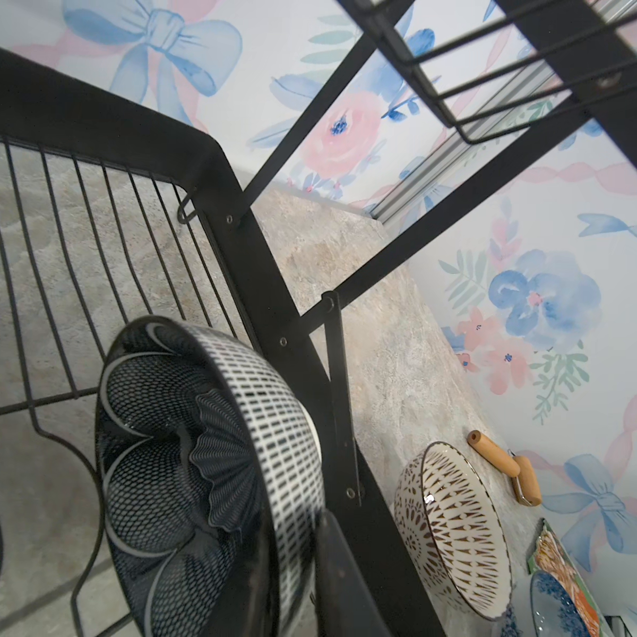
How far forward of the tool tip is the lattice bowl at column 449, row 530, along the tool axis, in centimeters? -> roughly 14.0 centimeters
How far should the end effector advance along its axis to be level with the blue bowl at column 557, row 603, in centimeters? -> roughly 12.4 centimeters
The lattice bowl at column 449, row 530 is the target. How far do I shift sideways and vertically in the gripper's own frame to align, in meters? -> 0.135 meters right, then 0.203 meters down
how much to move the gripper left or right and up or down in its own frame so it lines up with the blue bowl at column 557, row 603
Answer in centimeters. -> 24.6 centimeters right, then 28.1 centimeters down
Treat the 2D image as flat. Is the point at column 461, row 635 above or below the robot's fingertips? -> below
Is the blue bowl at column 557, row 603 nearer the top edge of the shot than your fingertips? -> no
